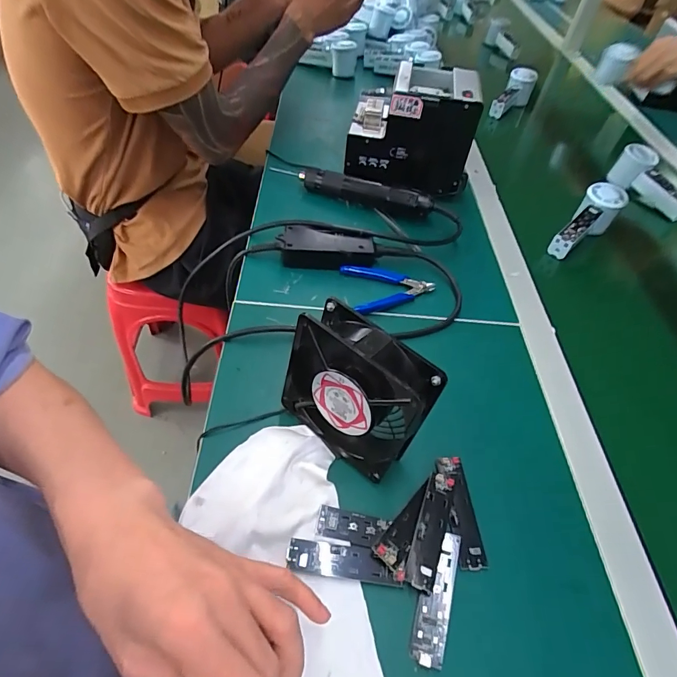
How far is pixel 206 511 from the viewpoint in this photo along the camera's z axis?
1.109ft

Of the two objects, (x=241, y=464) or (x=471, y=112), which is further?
(x=471, y=112)

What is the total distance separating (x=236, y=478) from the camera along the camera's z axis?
1.155 ft

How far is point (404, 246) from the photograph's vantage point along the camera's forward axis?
55.8 cm

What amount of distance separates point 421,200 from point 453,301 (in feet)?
0.581

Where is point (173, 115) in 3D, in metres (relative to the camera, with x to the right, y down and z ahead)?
(-0.233, -0.315, 0.594)

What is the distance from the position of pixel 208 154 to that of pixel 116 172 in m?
0.154

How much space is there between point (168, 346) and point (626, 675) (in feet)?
4.642

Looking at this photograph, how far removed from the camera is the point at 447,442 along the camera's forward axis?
1.294 feet

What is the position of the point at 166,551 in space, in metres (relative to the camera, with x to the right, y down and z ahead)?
(-0.095, 0.118, 0.226)

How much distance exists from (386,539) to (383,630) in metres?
0.060

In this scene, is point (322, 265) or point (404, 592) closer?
point (404, 592)

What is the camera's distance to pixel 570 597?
33.1 cm

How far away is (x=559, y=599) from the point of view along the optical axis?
0.331 meters

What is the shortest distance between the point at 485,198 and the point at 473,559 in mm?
623

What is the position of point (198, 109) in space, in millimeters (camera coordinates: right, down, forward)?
(-198, -322, 593)

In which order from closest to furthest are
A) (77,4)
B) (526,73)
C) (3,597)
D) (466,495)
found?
(3,597)
(466,495)
(77,4)
(526,73)

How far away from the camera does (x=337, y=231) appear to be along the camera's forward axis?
55.0 centimetres

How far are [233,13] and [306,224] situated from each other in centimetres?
48.0

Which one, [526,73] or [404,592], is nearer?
[404,592]

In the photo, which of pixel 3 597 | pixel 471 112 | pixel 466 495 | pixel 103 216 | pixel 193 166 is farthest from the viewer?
pixel 193 166

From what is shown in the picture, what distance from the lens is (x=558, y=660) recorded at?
0.307 m

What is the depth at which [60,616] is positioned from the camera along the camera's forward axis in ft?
1.040
